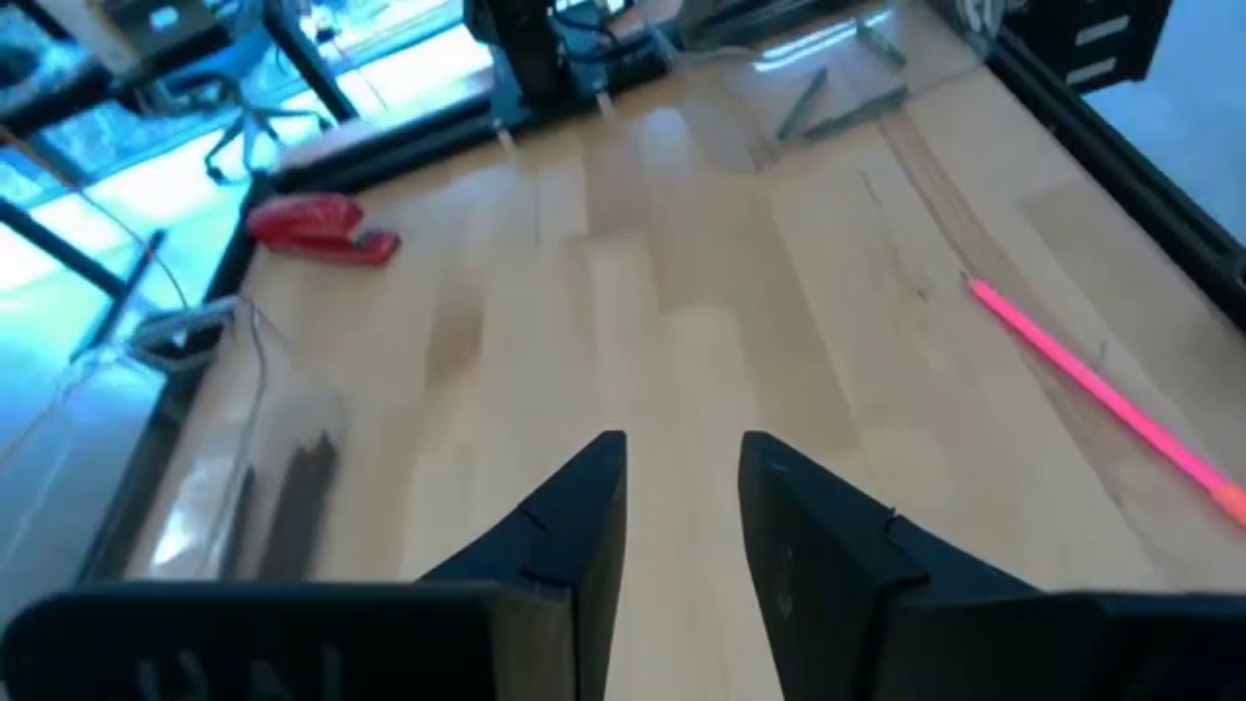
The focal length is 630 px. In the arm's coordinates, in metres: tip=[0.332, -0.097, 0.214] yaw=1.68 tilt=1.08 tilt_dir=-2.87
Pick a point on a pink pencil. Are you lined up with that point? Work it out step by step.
Pink pencil: at (1165, 446)
Going straight down, the gripper lands: below the picture
Offset right in the picture ≈ 0.182 m
Offset up in the picture ≈ 0.101 m
Picture right, in the arm's axes = (cos(yaw), sin(yaw)) = (cos(1.68), sin(1.68)) = (-0.109, 0.994)
Picture up, in the arm's axes = (-sin(yaw), cos(yaw)) = (-0.994, -0.109)
Move = offset right × picture right + offset up × picture up = 0.182 × (-0.109, 0.994) + 0.101 × (-0.994, -0.109) = (-0.120, 0.170) m
Goal = tip + move = (0.332, -0.097) + (-0.120, 0.170) = (0.212, 0.073) m
Distance to move = √((-0.120)² + 0.170²) = 0.208 m
Lined up (within 0.02 m)? 0.208 ≥ 0.02, so no
